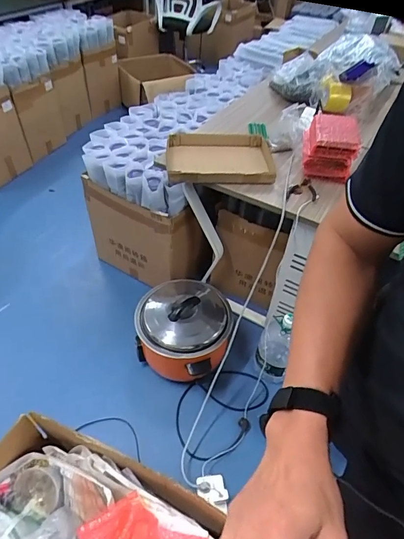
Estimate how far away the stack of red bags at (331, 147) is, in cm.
130.4
